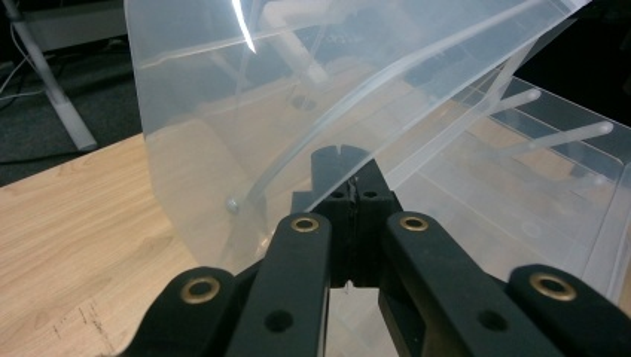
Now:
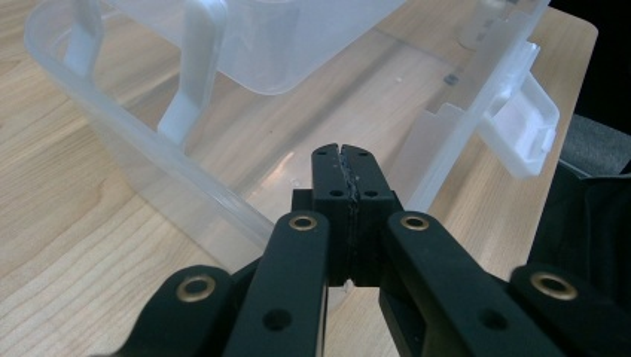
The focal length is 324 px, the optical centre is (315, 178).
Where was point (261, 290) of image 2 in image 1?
on the gripper
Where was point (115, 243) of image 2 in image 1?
out of view
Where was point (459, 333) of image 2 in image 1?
on the gripper
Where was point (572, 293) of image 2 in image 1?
on the gripper
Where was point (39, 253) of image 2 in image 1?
out of view
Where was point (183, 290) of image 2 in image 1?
on the gripper
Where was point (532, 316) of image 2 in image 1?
on the gripper
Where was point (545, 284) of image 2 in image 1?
on the gripper
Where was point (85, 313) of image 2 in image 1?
out of view
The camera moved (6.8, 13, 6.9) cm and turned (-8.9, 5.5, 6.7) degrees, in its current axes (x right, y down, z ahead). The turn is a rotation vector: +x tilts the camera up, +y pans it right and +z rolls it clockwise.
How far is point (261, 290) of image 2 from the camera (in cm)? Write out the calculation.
Same point in image 1: it moves with the camera, so can't triangulate
Estimated depth ≈ 5.7 cm
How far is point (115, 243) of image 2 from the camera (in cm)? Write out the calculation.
Same point in image 1: out of view, so can't triangulate
Estimated depth ≈ 19.2 cm
